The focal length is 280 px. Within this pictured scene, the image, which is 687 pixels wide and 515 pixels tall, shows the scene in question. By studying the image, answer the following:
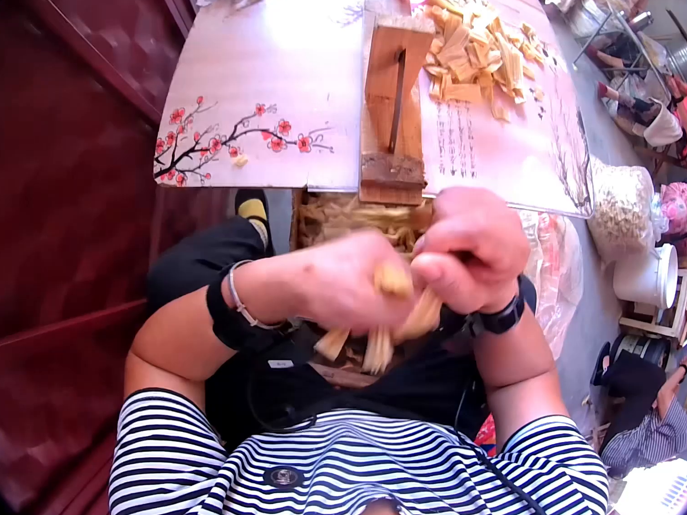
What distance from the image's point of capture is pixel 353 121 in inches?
10.24

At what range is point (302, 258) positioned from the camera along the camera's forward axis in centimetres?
18.8

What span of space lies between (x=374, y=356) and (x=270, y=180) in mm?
185

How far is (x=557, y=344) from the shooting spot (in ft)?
1.764

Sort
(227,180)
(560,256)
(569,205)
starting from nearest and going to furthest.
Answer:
(227,180) < (569,205) < (560,256)

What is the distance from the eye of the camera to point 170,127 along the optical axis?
24.5 cm

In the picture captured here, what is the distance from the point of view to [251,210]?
658 millimetres

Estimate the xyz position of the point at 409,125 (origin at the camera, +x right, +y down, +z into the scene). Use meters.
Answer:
(0.065, -0.128, 0.244)

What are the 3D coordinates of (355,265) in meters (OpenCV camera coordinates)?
(0.008, 0.005, 0.178)

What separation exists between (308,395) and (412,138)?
370 millimetres

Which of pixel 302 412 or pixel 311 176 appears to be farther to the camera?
pixel 302 412

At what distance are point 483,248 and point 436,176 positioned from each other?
0.156 m

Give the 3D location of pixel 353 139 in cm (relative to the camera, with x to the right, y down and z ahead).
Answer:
(1.0, -11.7, 26.1)

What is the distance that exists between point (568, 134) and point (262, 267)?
1.503 feet

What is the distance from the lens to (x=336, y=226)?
1.698 ft

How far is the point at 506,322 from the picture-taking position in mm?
221

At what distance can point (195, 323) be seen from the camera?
0.751 ft

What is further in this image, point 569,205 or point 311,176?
point 569,205

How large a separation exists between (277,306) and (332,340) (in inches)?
1.91

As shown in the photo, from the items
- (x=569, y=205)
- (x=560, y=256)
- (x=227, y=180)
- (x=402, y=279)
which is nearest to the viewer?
(x=402, y=279)

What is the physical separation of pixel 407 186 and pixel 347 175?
60 mm

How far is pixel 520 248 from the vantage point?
0.144 meters

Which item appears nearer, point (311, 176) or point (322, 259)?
point (322, 259)
